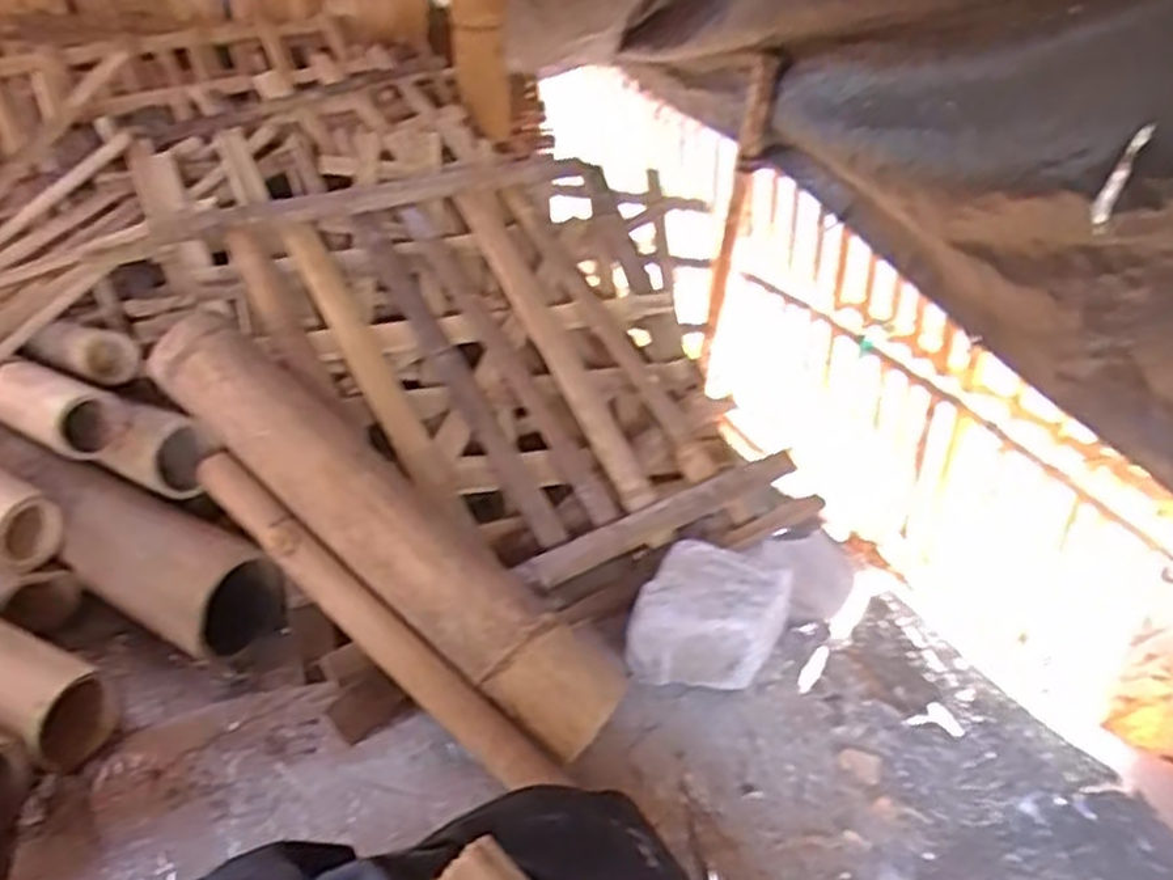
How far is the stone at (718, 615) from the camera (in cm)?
87.8
